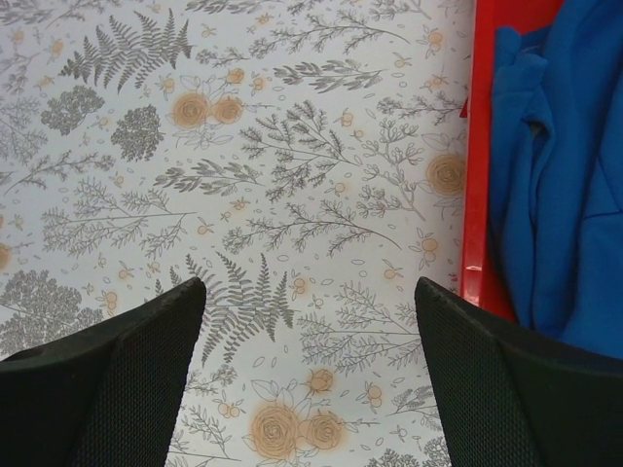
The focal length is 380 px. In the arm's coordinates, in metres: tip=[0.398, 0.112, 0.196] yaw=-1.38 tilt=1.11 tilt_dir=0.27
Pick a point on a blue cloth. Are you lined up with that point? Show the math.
Blue cloth: pixel (557, 99)
Going straight down, the gripper lands at: (345, 309)
Offset right in the image ≈ 0.156 m
Offset up in the image ≈ 0.137 m
Image right, in the arm's axes = (cos(yaw), sin(yaw)) = (cos(-1.38), sin(-1.38)) = (0.190, -0.982)
Image up, in the arm's axes = (-sin(yaw), cos(yaw)) = (0.982, 0.190)
Move = offset right × image right + offset up × image up = 0.156 × (0.190, -0.982) + 0.137 × (0.982, 0.190) = (0.164, -0.127) m
Goal = tip + move = (0.398, 0.112) + (0.164, -0.127) = (0.562, -0.015) m
Distance to move = √(0.164² + (-0.127)²) = 0.207 m
Lined up (within 0.02 m)? 0.207 ≥ 0.02, so no
